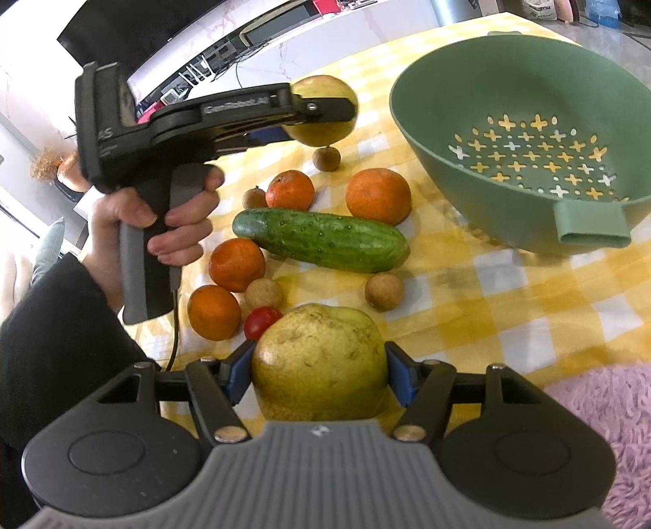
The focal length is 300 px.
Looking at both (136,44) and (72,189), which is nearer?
(136,44)

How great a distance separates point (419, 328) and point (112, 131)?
0.205 metres

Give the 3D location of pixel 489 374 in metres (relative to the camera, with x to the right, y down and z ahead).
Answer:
(0.051, 0.032, 0.079)

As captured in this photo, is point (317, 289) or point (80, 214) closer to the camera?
point (317, 289)

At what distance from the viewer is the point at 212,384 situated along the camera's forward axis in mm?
77

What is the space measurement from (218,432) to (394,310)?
0.136 meters

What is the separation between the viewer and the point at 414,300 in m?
0.172

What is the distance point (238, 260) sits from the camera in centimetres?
21.3

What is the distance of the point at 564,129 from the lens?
0.546 ft

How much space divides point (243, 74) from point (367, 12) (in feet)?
2.440

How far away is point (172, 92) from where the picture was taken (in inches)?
63.48

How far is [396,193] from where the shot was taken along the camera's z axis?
181 mm

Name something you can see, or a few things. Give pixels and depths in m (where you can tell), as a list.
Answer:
- green bumpy cucumber (325,240): 0.186 m
- red cherry tomato (261,321)

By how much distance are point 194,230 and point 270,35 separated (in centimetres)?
187.7

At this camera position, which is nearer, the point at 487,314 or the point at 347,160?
the point at 487,314

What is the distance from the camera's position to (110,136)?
0.125 m

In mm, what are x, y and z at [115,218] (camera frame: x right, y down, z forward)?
(-127, -33, 155)

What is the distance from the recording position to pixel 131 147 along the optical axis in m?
0.125
